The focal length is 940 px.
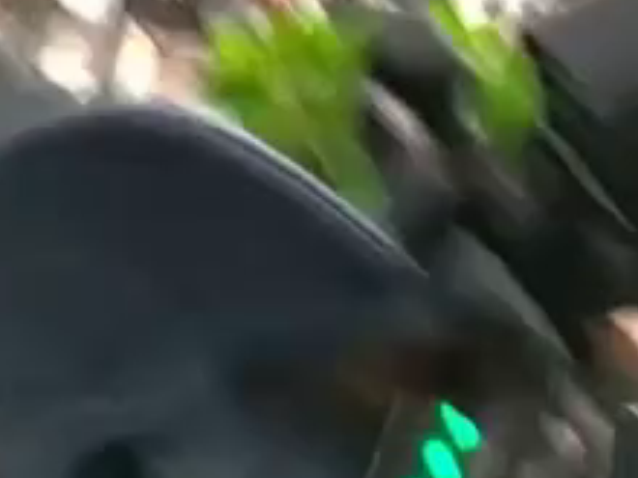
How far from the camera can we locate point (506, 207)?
26.1 cm

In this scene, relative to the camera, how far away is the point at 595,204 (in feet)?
0.82

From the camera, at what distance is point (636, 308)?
25.8cm

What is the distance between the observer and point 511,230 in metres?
0.26

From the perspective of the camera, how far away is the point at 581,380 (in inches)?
10.02

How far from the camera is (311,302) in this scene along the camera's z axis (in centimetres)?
23.8

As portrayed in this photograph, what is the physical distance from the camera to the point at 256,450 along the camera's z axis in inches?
10.18

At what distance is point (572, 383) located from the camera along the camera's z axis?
0.25 m

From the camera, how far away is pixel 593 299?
259 mm

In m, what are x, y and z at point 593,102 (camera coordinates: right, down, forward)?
(0.071, -0.035, 0.248)
